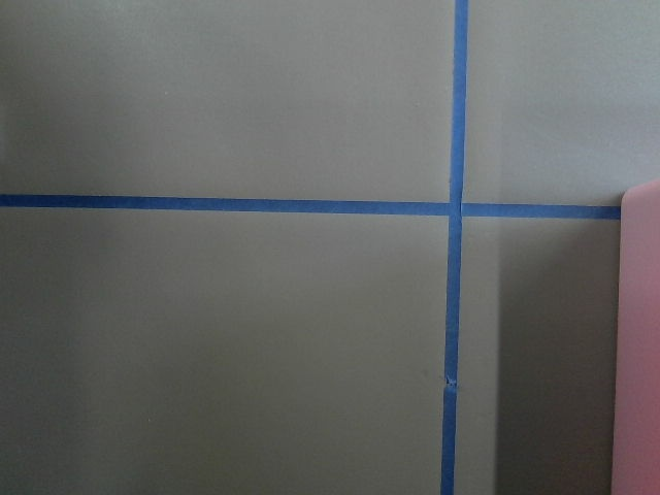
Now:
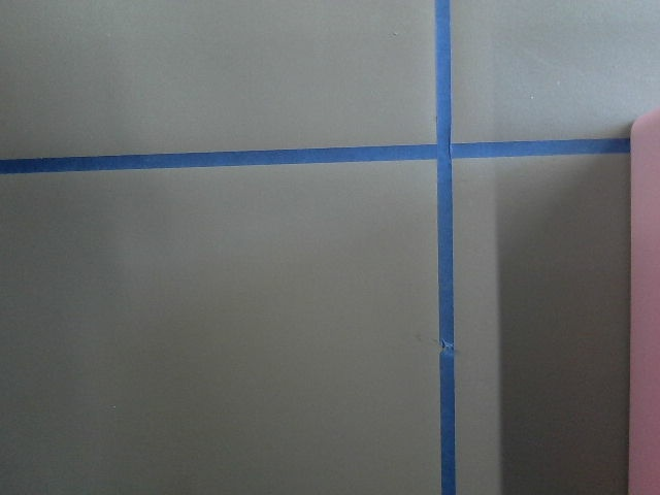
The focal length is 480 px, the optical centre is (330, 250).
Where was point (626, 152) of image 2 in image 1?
[616, 218]
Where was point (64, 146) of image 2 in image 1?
[119, 186]
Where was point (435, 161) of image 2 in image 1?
[447, 217]
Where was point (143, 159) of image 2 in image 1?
[189, 201]
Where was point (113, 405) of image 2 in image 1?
[147, 420]
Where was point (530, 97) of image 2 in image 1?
[534, 166]
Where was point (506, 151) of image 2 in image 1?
[511, 212]
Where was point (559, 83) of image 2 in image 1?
[560, 155]
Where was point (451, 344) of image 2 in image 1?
[454, 381]
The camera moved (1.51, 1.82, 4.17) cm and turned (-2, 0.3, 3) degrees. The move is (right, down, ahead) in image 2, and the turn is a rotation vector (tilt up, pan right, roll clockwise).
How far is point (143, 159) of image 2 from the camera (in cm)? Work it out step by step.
In image 1: (189, 201)
Lens distortion: small
Corrected for the turn = (189, 201) rotated by (2, -0.3, -3) degrees = (183, 191)
Parallax in x = 183 - 143 = 40 px
Pixels from centre = 183 - 330 = -147 px
Depth = (focal length · move right - pixels from centre · move ahead) / parallax = (480 · 1.51 - (-147) · 4.17) / 40 = (724.8 - (-612.99)) / 40 = 1337.79 / 40 = 33.4 cm
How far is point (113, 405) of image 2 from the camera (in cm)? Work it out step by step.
In image 1: (147, 420)
Lens distortion: small
Corrected for the turn = (147, 420) rotated by (2, -0.3, -3) degrees = (155, 411)
Parallax in x = 155 - 113 = 42 px
Pixels from centre = 155 - 330 = -175 px
Depth = (focal length · move right - pixels from centre · move ahead) / parallax = (480 · 1.51 - (-175) · 4.17) / 42 = (724.8 - (-729.75)) / 42 = 1454.55 / 42 = 34.6 cm
